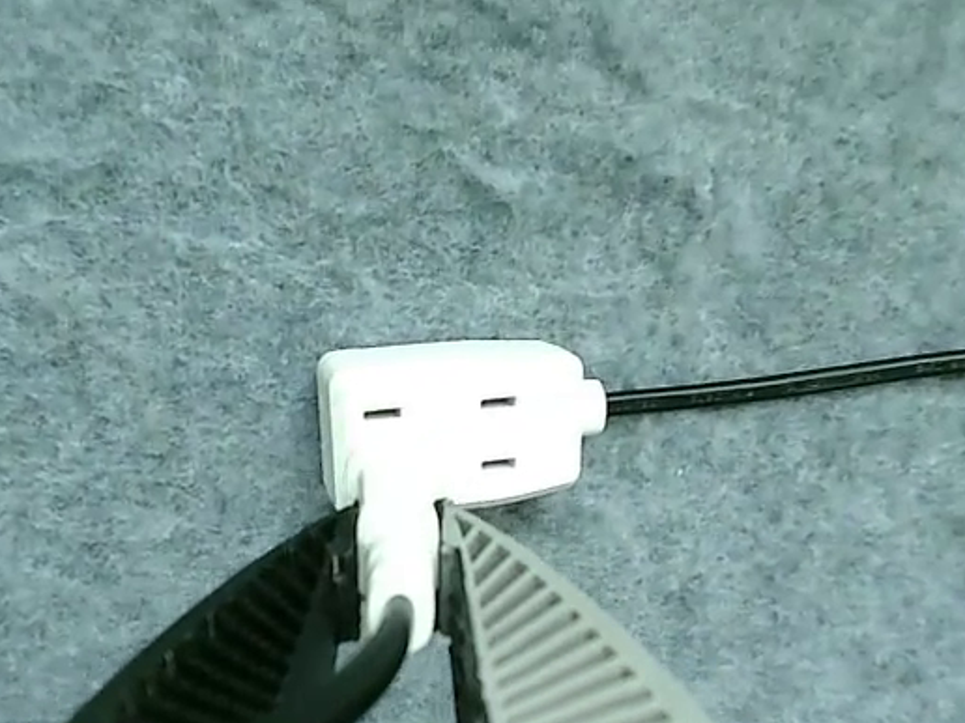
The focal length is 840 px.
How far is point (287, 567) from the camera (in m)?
0.118
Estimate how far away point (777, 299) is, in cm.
18.0
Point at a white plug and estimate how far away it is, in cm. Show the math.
Position in the image: (464, 423)
Endpoints: (334, 502), (571, 485)
Apparent size = √((571 − 334)² + (502 − 485)²) = 238 px
Real size ≈ 4.6 cm
Distance = focal length × real size ÷ apparent size = 840 × 4.6 ÷ 238 = 16.2 cm
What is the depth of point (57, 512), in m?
0.165
